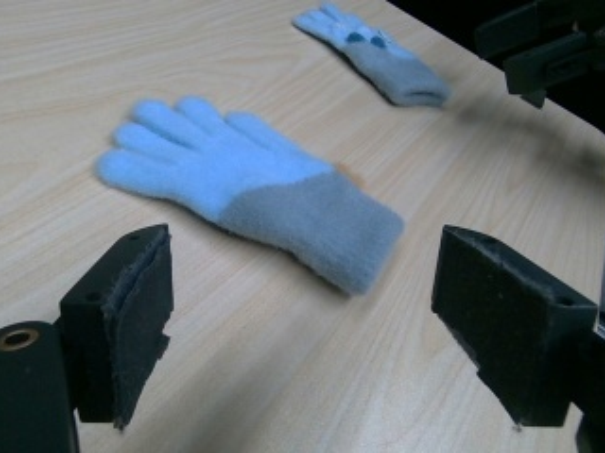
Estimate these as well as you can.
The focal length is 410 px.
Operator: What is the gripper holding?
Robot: Nothing; its jaws are open.
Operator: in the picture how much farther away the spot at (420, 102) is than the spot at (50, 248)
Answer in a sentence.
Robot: The depth offset of the spot at (420, 102) relative to the spot at (50, 248) is 16.8 cm.
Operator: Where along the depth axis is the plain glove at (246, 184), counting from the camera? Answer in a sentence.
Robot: The range from the camera to the plain glove at (246, 184) is 17.5 cm.
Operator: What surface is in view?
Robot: It is a light wood-grain surface, likely a tabletop.
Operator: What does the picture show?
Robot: Two blue and gray knit gloves lie on a light wooden surface, with a robot gripper's open black jaws in the foreground and another dark mechanical part at the upper right.
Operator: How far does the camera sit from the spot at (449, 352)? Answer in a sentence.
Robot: Seen from the camera, the spot at (449, 352) lies at a depth of 17.4 cm.
